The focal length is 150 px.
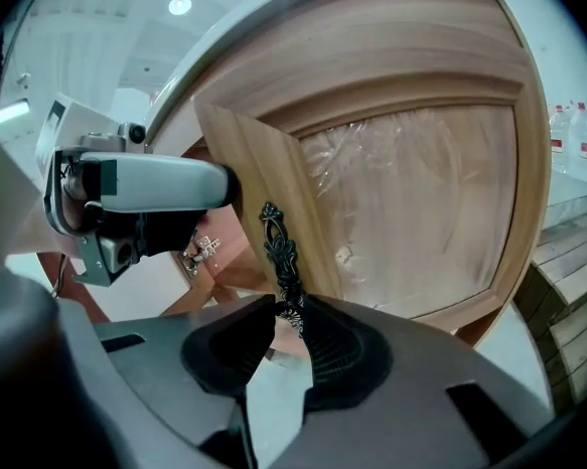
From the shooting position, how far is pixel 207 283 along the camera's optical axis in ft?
1.096

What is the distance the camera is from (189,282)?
294 millimetres

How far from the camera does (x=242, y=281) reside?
336 millimetres

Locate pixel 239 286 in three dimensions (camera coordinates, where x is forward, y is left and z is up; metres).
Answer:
(0.324, 0.121, -0.118)

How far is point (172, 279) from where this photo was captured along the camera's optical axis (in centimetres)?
26.5

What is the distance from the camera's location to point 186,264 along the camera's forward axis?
0.957 feet

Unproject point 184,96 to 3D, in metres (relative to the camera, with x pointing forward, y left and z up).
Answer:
(0.119, 0.136, 0.170)

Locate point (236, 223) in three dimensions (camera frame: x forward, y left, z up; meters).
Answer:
(0.455, 0.179, 0.032)

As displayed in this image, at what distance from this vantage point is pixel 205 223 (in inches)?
14.12

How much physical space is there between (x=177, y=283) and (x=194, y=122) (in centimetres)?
30.7

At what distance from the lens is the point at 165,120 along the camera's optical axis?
0.145 m

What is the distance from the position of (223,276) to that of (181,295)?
0.366 ft

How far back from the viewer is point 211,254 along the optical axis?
36.5cm

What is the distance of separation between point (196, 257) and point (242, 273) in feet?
0.375

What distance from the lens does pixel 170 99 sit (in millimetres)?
114

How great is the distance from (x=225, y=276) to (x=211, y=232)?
118 mm
